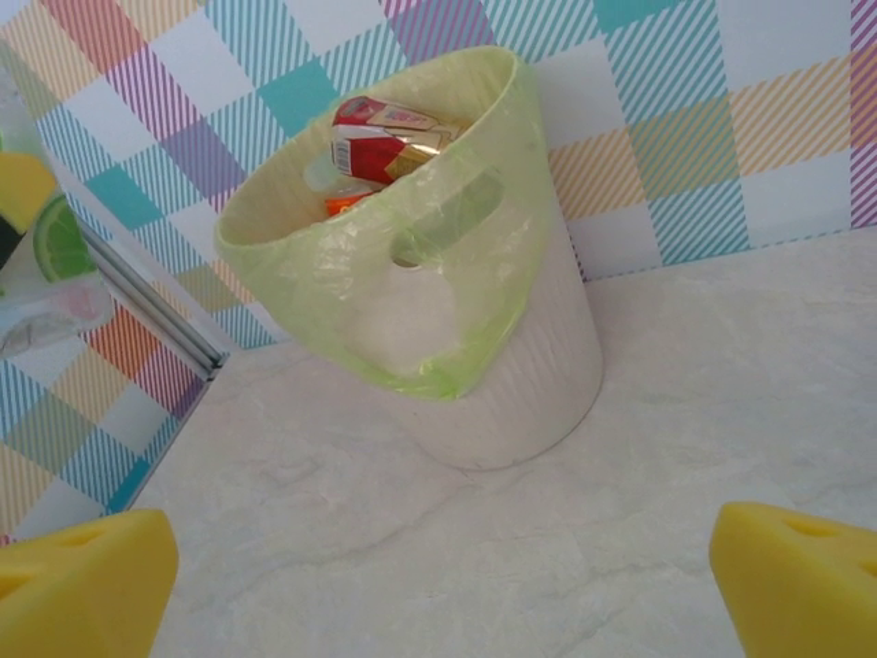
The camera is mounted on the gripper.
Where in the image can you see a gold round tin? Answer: gold round tin not found
